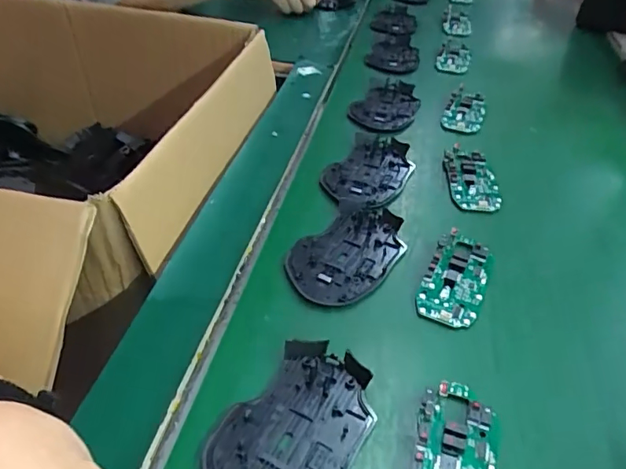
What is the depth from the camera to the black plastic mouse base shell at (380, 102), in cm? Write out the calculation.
Edges: (348, 107), (420, 106)
Physical size parallel to the image plane ≈ 8.4 cm
Size in the image = √((420 - 348)² + (107 - 106)²) = 72 px
Focal length ≈ 510 px
Distance = focal length · physical size / size in the image = 510 · 8.4 / 72 = 59.5 cm
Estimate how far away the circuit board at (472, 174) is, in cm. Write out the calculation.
Edges: (455, 144), (474, 211)
Physical size parallel to the image plane ≈ 6.8 cm
Size in the image = √((474 - 455)² + (211 - 144)²) = 70 px
Distance = focal length · physical size / size in the image = 510 · 6.8 / 70 = 49.5 cm
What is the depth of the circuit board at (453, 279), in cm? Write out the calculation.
Edges: (472, 240), (440, 324)
Physical size parallel to the image plane ≈ 6.8 cm
Size in the image = √((472 - 440)² + (324 - 240)²) = 90 px
Distance = focal length · physical size / size in the image = 510 · 6.8 / 90 = 38.5 cm
